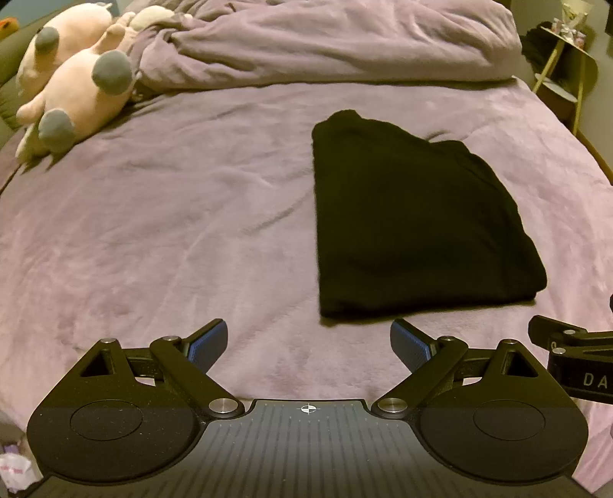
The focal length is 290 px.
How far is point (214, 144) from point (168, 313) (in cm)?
28.0

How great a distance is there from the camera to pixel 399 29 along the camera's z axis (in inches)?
18.44

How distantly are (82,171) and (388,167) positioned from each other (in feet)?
1.799

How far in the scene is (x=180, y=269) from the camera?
0.272m

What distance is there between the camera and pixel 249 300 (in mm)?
249

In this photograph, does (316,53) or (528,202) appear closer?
(528,202)

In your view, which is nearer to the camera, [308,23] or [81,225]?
[81,225]

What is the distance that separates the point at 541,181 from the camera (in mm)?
324

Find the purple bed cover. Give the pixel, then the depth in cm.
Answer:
(172, 238), 30.4 cm

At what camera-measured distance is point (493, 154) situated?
0.362 meters

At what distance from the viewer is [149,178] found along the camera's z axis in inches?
14.81

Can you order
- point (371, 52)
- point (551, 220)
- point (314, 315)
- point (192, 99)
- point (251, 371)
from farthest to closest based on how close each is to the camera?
point (192, 99)
point (371, 52)
point (551, 220)
point (314, 315)
point (251, 371)

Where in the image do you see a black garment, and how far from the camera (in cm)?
(414, 226), 24.7 cm

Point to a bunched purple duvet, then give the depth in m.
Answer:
(326, 42), 0.475 m

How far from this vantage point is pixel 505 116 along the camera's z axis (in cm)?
41.0

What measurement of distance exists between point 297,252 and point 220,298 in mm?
85

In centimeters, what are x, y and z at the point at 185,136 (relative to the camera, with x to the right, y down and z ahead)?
(-21.0, -20.4, 43.4)

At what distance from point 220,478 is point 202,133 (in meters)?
0.490

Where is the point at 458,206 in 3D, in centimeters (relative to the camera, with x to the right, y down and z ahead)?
(15.4, -4.9, 26.1)

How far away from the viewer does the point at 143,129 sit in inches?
18.82
